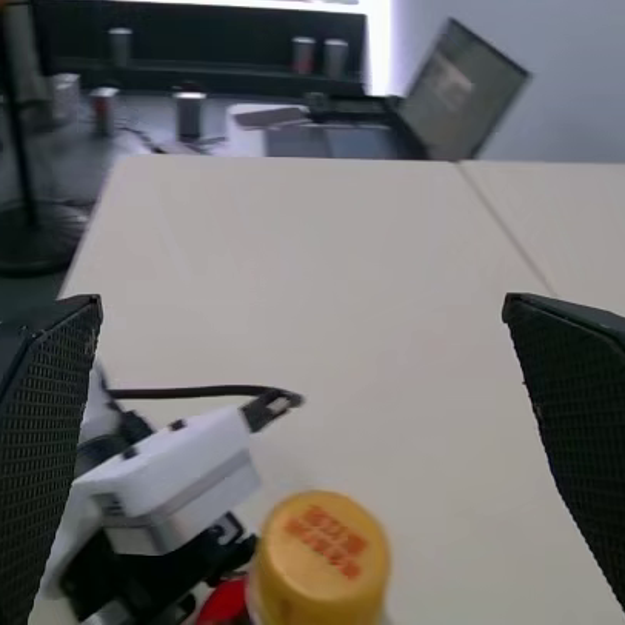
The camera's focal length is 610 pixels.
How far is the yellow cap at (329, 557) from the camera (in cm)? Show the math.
Actual span ≈ 3.3 cm
Edge pixels: (254, 557), (391, 557)
Apparent span = 391 − 254 = 137 px
Distance from the camera = focal length × actual span / apparent span = 610 × 3.3 / 137 = 14.7 cm
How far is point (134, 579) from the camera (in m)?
0.197
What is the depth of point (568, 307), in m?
0.089
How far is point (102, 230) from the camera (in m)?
0.514
